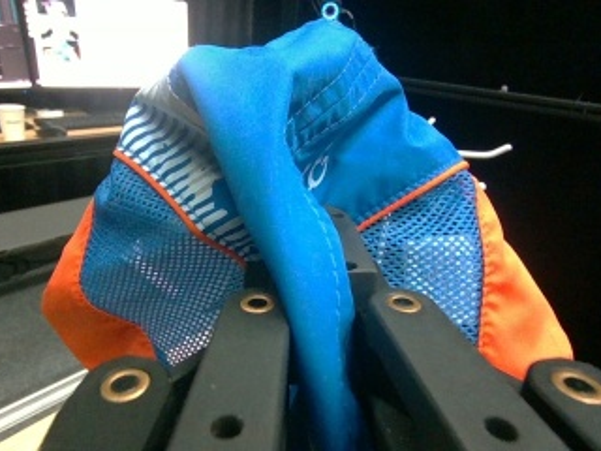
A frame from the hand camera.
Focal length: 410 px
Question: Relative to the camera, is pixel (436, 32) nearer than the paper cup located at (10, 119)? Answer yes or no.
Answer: No

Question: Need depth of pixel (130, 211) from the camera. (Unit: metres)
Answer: 0.106 m

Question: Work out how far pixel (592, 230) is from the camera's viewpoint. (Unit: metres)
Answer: 1.046 m

